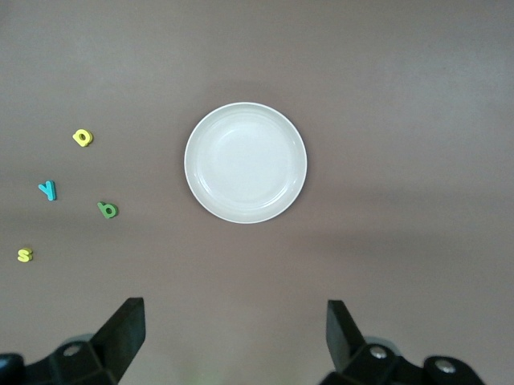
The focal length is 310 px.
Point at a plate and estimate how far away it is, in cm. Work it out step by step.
Location: (245, 160)
Opposite edges: (185, 163), (306, 163)
Size in pixels = 306 − 185 = 121 px
Physical size ≈ 19.7 cm
Distance from the camera = focal length × physical size ÷ size in pixels = 310 × 19.7 ÷ 121 = 50.5 cm
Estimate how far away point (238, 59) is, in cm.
48.7
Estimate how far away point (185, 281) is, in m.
0.581
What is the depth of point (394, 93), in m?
0.497
